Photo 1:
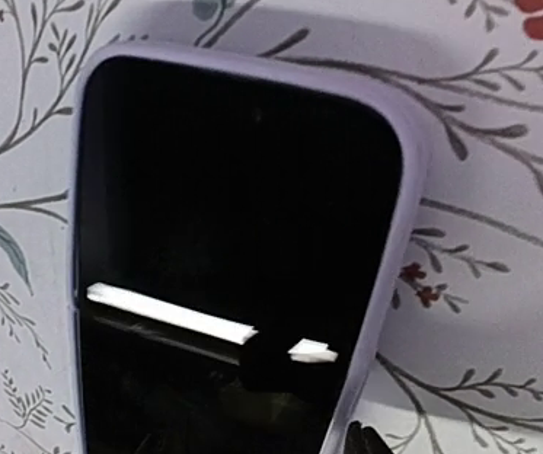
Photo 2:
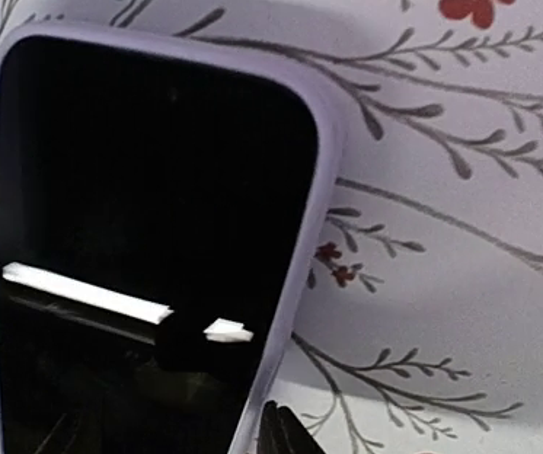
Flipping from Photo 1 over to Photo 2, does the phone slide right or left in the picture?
Left

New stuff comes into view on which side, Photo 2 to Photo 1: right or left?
Left

